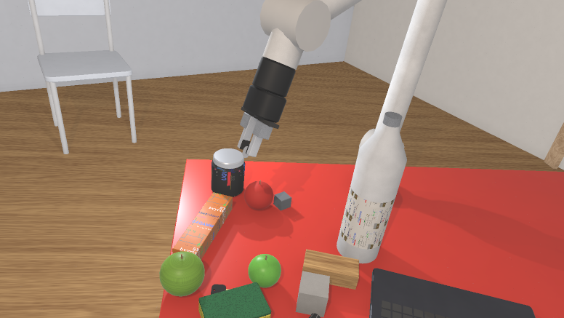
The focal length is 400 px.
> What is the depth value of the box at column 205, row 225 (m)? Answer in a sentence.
Relative to the camera, the box at column 205, row 225 sits at a depth of 0.80 m.
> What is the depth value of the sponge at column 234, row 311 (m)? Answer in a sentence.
Relative to the camera, the sponge at column 234, row 311 sits at a depth of 0.64 m.
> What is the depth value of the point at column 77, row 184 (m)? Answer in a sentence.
Relative to the camera, the point at column 77, row 184 sits at a depth of 2.08 m.
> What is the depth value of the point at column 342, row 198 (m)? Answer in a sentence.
Relative to the camera, the point at column 342, row 198 sits at a depth of 1.00 m.
